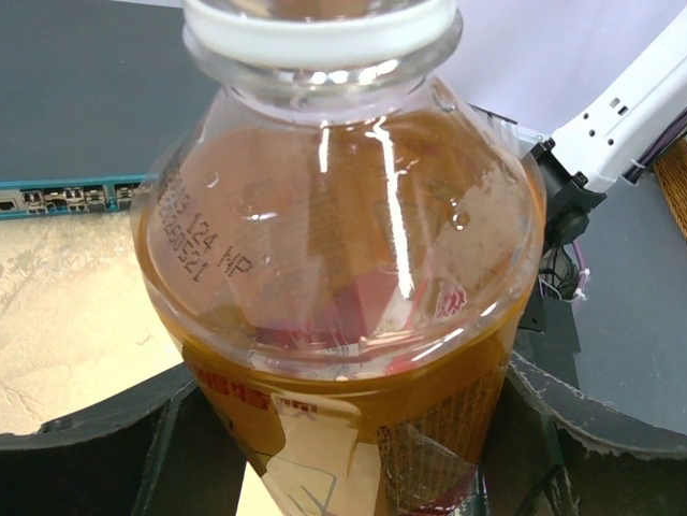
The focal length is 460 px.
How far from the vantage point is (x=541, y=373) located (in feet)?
0.324

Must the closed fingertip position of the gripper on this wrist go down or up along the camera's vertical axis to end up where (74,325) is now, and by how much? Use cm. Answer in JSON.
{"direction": "down", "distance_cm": 2.7}

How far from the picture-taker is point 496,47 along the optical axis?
2.125 ft

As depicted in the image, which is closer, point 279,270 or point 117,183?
point 279,270

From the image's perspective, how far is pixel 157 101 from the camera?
1.615ft

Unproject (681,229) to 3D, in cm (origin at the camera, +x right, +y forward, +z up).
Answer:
(53.0, 67.2, 4.5)

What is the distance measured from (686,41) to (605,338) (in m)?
0.313

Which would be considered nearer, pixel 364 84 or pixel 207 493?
pixel 364 84

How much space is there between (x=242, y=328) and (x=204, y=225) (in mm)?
16

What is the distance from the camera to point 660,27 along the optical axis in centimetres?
57.9

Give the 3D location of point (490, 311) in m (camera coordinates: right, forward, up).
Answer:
(0.022, 0.067, -0.008)

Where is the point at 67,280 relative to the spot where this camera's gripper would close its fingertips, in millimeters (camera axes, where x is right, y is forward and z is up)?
(-233, 253, 7)

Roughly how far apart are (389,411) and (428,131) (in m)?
0.042

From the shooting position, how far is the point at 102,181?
0.418 metres

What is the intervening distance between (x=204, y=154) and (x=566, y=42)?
70.5 cm

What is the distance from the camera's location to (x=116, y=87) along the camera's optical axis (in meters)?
0.490

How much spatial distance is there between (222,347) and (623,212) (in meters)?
0.747

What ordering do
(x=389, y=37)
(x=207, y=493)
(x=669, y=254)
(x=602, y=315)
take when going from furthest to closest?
(x=669, y=254)
(x=602, y=315)
(x=207, y=493)
(x=389, y=37)

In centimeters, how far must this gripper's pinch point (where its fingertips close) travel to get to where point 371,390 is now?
8.5

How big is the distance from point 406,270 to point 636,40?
729mm

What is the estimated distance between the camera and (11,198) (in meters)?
0.406

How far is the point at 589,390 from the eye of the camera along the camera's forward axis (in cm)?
45.3

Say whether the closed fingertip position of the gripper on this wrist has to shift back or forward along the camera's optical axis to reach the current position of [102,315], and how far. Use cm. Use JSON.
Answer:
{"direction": "forward", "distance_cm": 24.3}

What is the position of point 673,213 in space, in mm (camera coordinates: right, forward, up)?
(533, 694, 72)

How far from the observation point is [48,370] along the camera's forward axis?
0.357 metres

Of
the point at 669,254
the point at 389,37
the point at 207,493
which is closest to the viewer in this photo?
the point at 389,37
